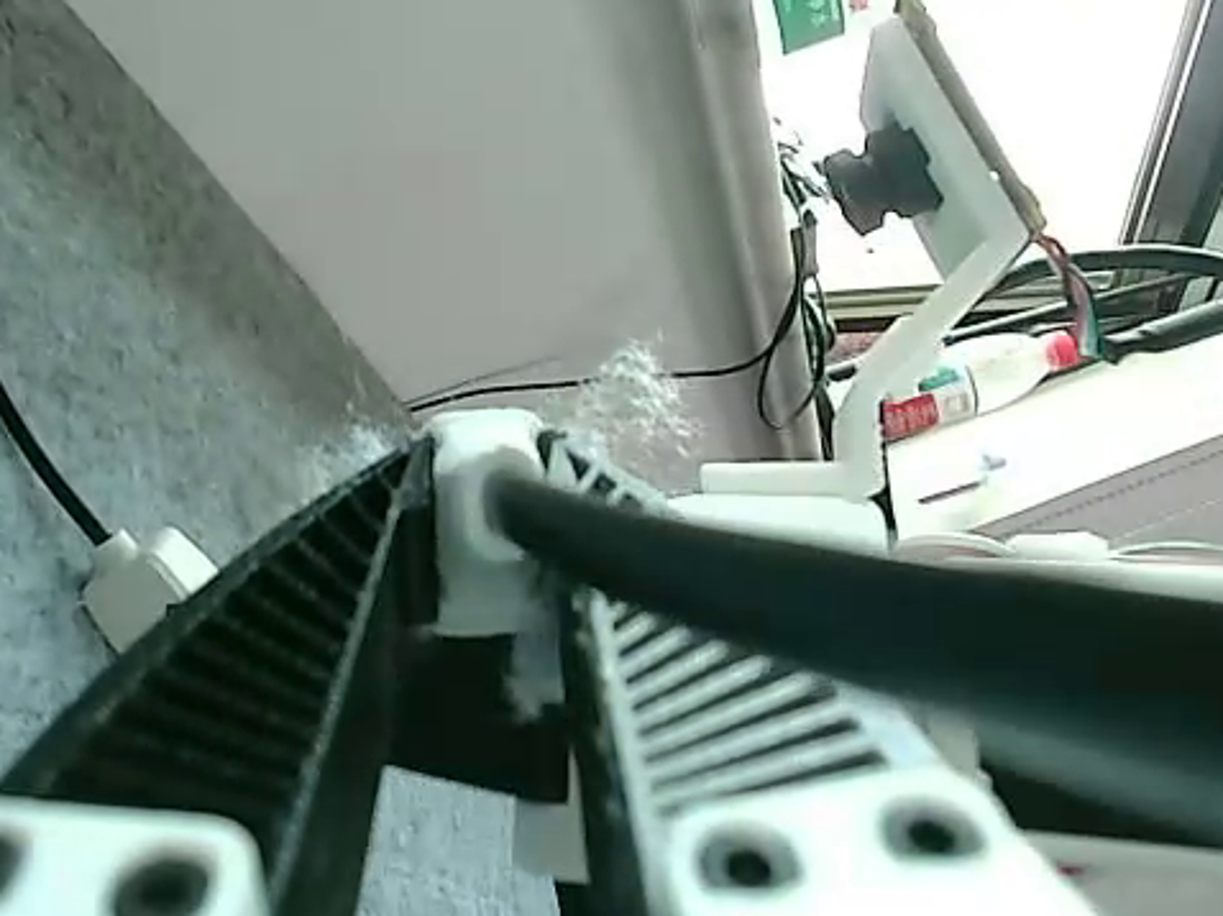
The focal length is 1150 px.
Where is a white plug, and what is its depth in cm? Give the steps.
Position in the image: (142, 576)
Edge pixels: (90, 616), (185, 538)
Size in the image = sqrt((185 - 90)**2 + (616 - 538)**2) = 123 px
Real size ~ 3.3 cm
Depth = focal length * real size / size in the image = 1150 * 3.3 / 123 = 30.9 cm
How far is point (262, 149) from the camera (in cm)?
55.5
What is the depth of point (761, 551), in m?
0.09
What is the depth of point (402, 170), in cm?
58.8
